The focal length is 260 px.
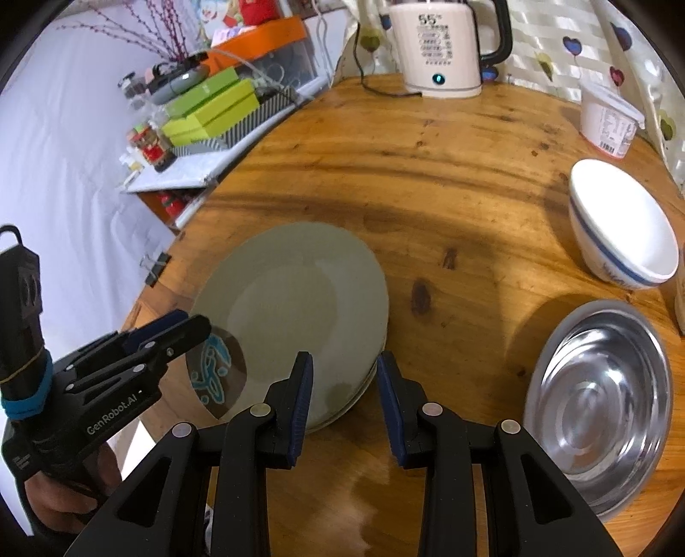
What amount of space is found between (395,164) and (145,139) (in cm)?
64.0

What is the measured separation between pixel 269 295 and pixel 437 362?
0.12 metres

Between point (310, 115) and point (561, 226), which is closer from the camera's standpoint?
point (561, 226)

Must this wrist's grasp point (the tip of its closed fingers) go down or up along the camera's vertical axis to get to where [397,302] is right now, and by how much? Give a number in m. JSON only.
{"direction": "up", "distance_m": 0.028}

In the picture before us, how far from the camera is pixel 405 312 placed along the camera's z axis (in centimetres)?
17.3

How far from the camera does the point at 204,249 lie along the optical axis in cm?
27.5

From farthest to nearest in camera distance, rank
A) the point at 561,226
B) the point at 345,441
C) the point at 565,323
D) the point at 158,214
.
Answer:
1. the point at 158,214
2. the point at 561,226
3. the point at 345,441
4. the point at 565,323

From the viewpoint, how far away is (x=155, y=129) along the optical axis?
46.5cm

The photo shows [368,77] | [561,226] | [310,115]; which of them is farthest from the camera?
[368,77]

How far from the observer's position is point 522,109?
0.880ft

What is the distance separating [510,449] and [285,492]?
14.3 centimetres

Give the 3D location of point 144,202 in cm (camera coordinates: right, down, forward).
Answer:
(-81.4, -36.1, 81.6)

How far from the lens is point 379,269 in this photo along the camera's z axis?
0.15 metres

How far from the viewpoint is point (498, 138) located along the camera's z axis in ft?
0.79

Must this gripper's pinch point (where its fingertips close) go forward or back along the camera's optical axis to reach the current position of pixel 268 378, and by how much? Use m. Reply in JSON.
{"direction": "forward", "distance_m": 0.023}

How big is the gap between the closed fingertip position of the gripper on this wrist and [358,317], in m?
0.03

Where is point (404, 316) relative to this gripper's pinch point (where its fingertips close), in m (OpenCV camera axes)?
(0.041, -0.019, 0.042)

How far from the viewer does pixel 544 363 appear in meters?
0.10

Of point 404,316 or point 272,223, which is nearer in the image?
point 404,316

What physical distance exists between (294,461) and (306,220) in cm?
21.4

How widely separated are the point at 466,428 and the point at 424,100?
1.472 ft

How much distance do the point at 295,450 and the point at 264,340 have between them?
0.11 meters

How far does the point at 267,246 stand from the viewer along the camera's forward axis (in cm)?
19.2

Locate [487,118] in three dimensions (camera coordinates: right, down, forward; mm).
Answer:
(204, -242, 268)

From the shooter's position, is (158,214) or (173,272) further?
(158,214)

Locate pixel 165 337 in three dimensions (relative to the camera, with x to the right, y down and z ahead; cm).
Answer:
(-10.7, 2.9, 13.2)

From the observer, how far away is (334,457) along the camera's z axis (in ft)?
0.45
